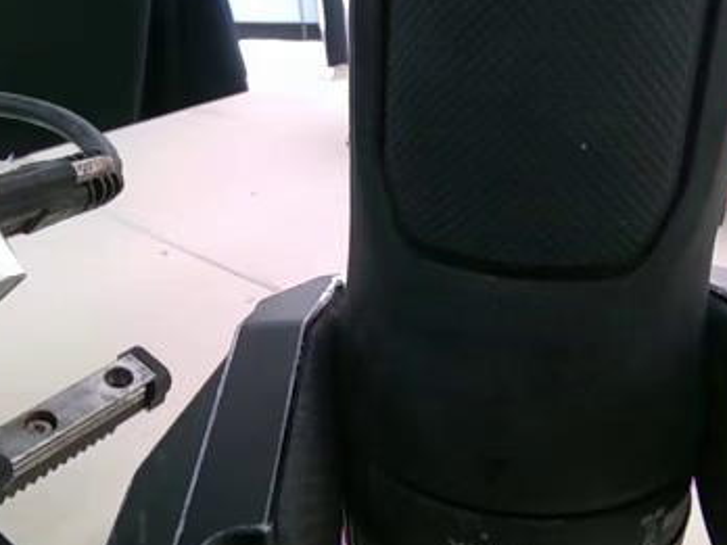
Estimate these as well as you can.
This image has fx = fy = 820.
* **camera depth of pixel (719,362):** 8 centimeters
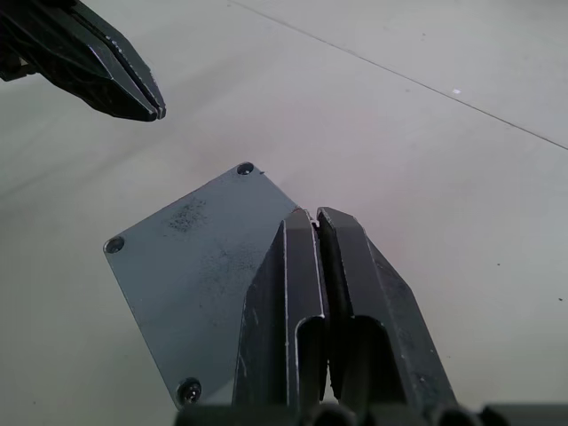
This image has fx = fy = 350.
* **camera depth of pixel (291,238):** 8 centimeters
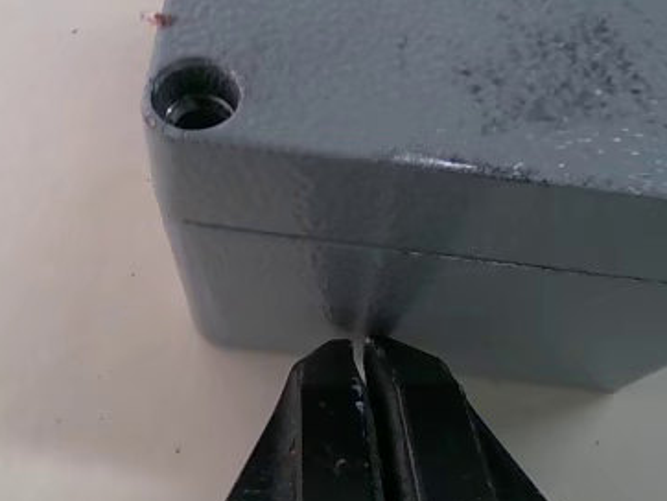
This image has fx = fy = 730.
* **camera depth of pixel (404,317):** 9 centimeters
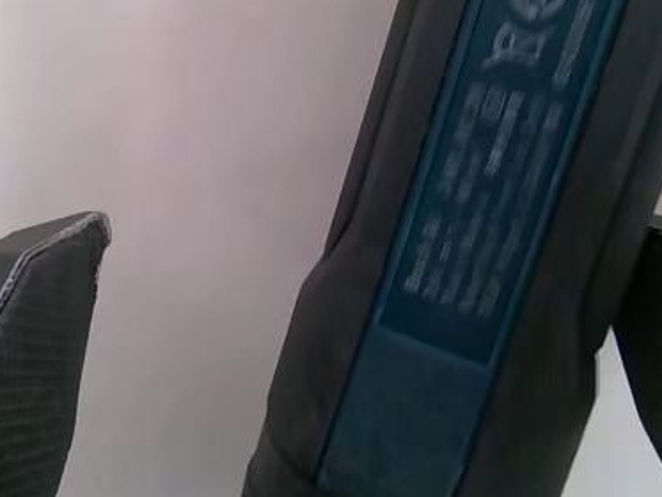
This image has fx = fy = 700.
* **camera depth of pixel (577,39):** 7 centimeters
